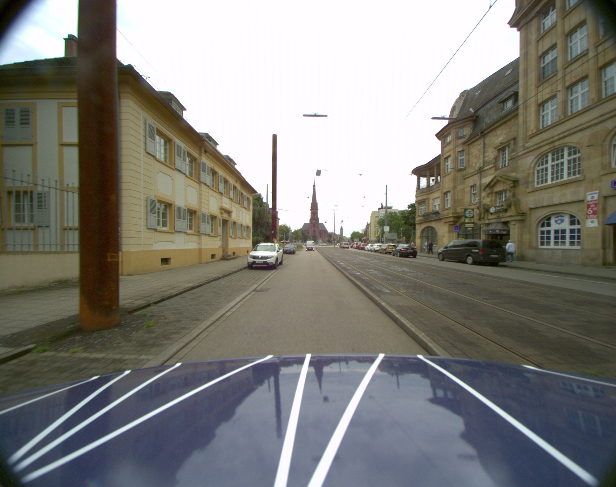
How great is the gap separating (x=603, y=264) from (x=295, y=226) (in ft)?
146

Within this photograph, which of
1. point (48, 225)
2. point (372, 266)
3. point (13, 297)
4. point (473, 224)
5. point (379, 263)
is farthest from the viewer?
point (473, 224)

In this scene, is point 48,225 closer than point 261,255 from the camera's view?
Yes

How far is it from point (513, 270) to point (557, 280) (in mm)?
4050

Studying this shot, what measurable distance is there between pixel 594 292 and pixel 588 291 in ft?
0.50

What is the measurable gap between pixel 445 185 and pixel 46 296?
3135 centimetres

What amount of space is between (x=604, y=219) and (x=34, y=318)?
23548mm

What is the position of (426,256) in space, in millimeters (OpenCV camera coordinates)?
(13647, 1280, 25093)

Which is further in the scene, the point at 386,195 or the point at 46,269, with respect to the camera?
the point at 386,195

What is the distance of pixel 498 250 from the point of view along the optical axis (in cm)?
1455

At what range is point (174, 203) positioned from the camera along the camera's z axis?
11.0 m

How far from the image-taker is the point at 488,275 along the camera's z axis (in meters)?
10.8

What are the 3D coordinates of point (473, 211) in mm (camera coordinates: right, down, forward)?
(15893, -3385, 20982)

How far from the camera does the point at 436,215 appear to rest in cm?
2745

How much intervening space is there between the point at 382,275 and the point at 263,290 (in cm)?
536

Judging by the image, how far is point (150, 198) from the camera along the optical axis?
30.6 feet

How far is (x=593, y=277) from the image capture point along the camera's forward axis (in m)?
10.3

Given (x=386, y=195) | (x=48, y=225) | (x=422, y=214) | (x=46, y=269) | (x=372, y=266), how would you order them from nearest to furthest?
(x=46, y=269) < (x=48, y=225) < (x=372, y=266) < (x=422, y=214) < (x=386, y=195)

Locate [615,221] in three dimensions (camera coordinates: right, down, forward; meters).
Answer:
(15.51, -1.23, 10.95)

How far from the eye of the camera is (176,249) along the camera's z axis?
1119 cm

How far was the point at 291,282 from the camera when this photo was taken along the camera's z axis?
936 centimetres

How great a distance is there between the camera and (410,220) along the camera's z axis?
153 ft

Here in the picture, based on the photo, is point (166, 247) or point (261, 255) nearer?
point (166, 247)
